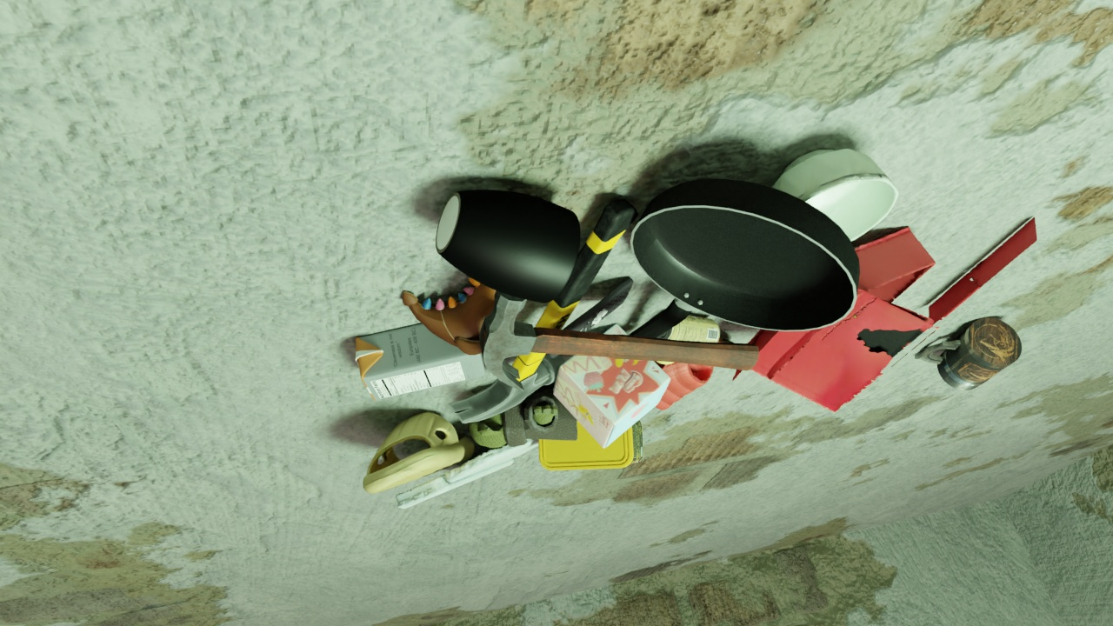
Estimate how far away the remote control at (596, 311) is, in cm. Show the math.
Edges: (624, 277), (580, 332)
Physical size across the view ≈ 7.3 cm
Size in pixels = √((624 − 580)² + (332 − 277)²) = 70 px
Focal length ≈ 800 px
Distance from the camera = focal length × physical size ÷ size in pixels = 800 × 7.3 ÷ 70 = 83.4 cm
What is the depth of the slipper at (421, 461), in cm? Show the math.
Edges: (363, 486), (473, 442)
Physical size across the view ≈ 15.4 cm
Size in pixels = √((473 − 363)² + (486 − 442)²) = 118 px
Distance from the camera = focal length × physical size ÷ size in pixels = 800 × 15.4 ÷ 118 = 104.4 cm
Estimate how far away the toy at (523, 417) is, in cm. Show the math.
Edges: (468, 431), (575, 420)
Physical size across the view ≈ 13.7 cm
Size in pixels = √((575 − 468)² + (431 − 420)²) = 108 px
Distance from the camera = focal length × physical size ÷ size in pixels = 800 × 13.7 ÷ 108 = 101.5 cm
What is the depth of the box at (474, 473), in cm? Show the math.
Edges: (396, 501), (536, 443)
Physical size across the view ≈ 21.7 cm
Size in pixels = √((536 − 396)² + (501 − 443)²) = 152 px
Distance from the camera = focal length × physical size ÷ size in pixels = 800 × 21.7 ÷ 152 = 114.2 cm
